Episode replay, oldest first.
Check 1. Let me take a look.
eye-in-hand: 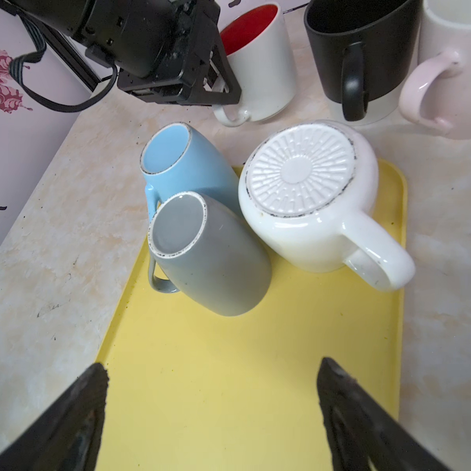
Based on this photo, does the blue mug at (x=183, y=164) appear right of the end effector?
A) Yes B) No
B
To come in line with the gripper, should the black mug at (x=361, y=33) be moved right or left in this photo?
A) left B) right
A
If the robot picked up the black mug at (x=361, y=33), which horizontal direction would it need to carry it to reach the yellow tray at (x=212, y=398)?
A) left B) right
A
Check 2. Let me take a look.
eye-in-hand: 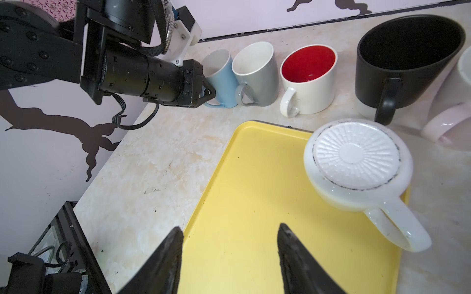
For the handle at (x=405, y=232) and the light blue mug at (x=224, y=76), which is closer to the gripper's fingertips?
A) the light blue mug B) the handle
B
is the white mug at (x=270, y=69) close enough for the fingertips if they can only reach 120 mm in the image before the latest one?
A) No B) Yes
A
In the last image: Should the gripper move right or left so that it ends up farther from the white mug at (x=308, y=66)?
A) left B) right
A
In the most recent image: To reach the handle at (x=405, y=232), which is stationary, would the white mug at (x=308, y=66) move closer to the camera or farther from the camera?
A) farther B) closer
B
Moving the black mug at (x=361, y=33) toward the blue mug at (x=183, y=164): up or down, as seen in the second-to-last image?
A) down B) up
A
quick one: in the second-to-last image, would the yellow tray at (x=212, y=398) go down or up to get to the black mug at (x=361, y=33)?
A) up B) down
A
